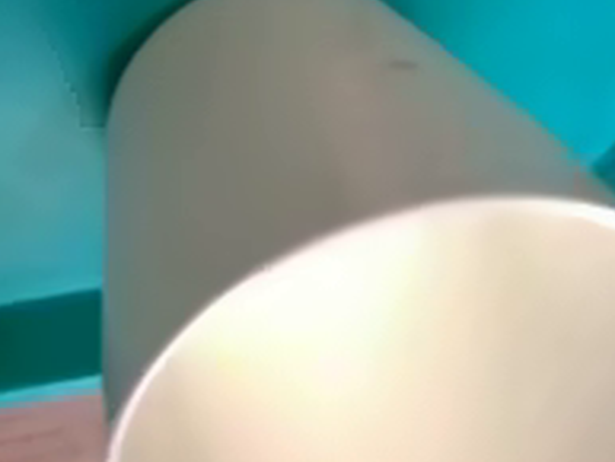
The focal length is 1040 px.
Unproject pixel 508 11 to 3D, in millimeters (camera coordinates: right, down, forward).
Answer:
(34, -39, 197)

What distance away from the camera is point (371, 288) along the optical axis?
7.24 inches

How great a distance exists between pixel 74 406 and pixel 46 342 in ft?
0.116

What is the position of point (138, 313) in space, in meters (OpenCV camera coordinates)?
(-0.021, 0.010, 0.125)

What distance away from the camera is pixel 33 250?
0.654 ft

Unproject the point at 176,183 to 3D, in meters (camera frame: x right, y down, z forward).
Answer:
(-0.018, -0.006, 0.138)

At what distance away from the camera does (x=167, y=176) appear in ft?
0.465

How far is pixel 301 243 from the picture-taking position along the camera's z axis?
114mm

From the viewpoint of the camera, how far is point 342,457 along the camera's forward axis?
6.48 inches

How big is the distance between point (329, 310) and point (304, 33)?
0.050m

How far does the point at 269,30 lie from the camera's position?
0.161 metres

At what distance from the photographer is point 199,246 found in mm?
122

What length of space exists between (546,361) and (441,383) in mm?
18

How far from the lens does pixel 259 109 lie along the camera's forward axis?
14.0cm

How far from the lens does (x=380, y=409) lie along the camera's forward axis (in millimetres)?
170
